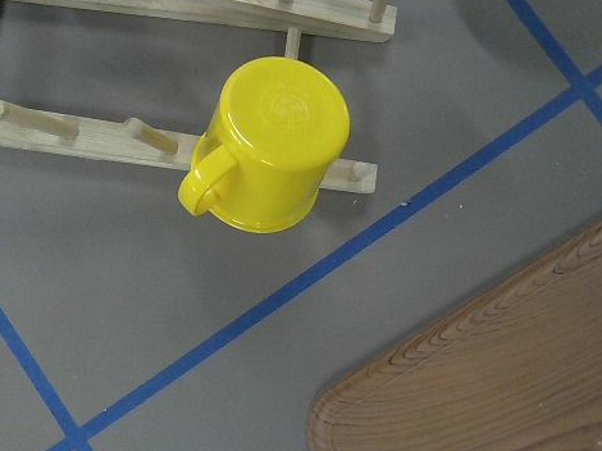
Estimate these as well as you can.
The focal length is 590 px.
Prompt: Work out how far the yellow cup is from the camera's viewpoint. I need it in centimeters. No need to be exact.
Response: approx. 28 centimetres

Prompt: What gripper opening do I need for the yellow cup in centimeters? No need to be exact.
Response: approx. 6 centimetres

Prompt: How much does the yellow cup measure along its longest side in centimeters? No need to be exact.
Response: approx. 9 centimetres

